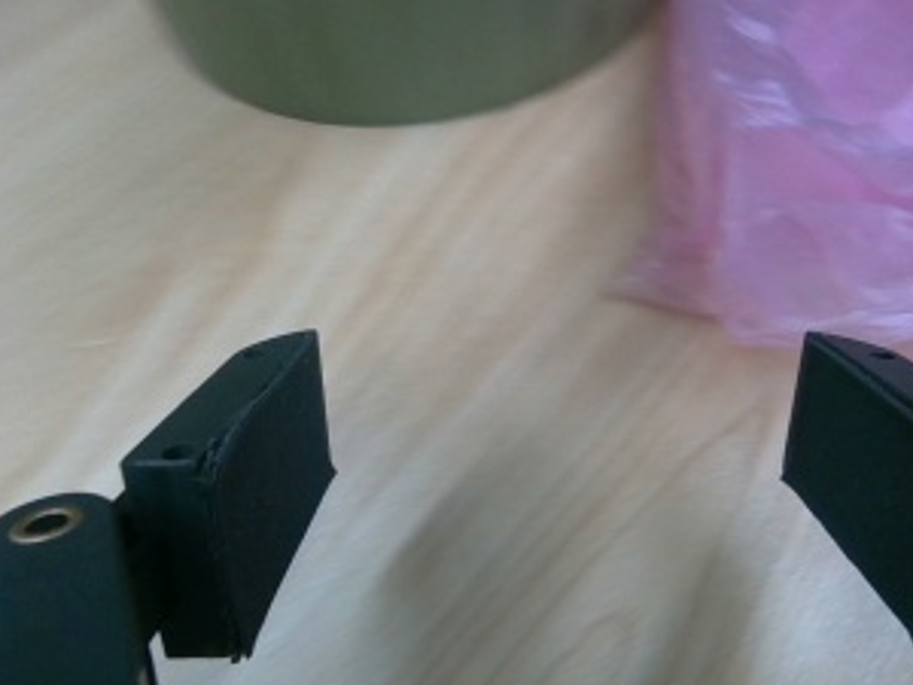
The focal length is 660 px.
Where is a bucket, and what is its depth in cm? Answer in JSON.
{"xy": [391, 53], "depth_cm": 15.8}
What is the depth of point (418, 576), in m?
0.119
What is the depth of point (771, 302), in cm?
14.0
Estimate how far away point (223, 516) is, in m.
0.068
